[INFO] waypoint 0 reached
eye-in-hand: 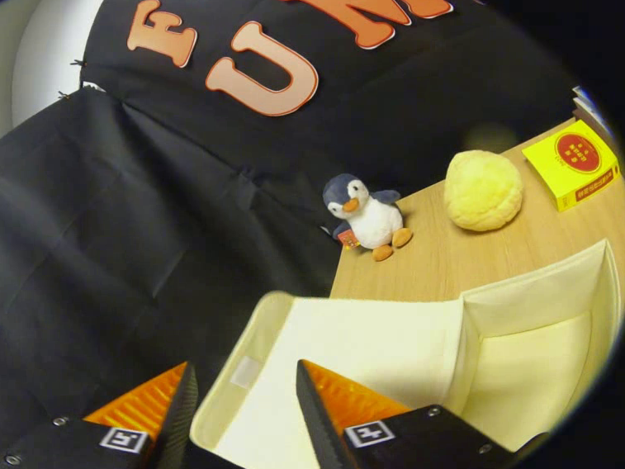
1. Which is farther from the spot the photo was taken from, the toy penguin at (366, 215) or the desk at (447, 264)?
toy penguin
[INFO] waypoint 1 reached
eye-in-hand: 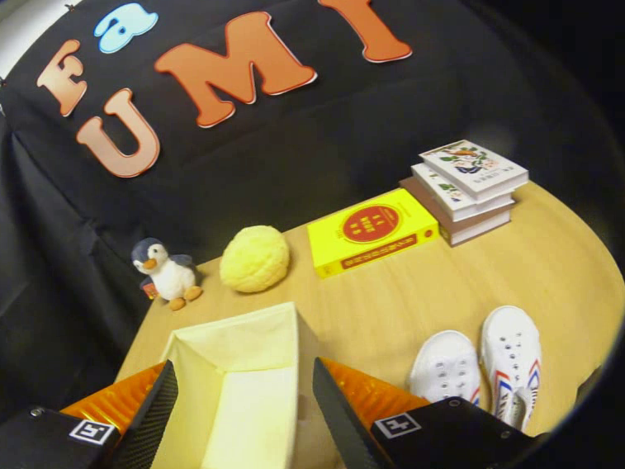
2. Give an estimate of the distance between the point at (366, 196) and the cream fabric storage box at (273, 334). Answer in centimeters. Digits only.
60.3
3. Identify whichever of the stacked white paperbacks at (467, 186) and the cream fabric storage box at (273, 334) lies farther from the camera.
stacked white paperbacks
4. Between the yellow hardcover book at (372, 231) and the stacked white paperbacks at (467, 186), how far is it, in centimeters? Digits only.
22.8
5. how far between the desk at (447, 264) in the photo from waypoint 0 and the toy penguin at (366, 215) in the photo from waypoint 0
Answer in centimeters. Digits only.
20.4
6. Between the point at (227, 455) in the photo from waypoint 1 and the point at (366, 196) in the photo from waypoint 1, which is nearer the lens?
point at (227, 455) in the photo from waypoint 1
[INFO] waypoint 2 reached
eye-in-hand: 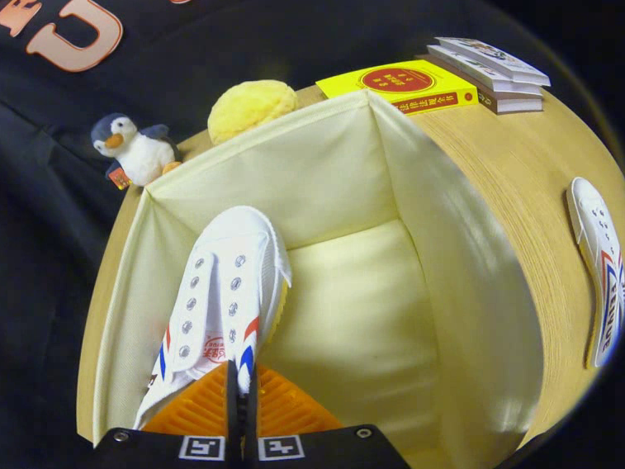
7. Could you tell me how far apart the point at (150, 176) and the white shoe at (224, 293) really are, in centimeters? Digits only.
44.3
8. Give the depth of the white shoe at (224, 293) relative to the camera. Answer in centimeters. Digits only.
14.8
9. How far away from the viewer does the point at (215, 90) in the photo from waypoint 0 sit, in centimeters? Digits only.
70.6
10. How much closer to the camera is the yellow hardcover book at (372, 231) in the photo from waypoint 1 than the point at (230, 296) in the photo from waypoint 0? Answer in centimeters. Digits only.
31.0
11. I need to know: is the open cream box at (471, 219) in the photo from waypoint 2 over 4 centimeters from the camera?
Yes.
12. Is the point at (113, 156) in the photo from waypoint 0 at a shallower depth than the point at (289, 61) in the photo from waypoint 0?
No.
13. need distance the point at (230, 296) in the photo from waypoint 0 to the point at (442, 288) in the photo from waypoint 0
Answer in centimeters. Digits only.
67.4
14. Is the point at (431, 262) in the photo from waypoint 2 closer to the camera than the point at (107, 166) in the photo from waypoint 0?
Yes.
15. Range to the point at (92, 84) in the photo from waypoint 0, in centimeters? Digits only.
71.0
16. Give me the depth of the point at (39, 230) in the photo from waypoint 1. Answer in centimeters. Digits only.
63.9
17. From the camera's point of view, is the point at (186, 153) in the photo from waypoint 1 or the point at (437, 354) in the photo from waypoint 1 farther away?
point at (186, 153) in the photo from waypoint 1
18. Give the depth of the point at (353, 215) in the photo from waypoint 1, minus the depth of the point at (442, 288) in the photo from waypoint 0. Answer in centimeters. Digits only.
18.3
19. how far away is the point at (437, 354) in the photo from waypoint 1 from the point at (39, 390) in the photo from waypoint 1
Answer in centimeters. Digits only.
114.2
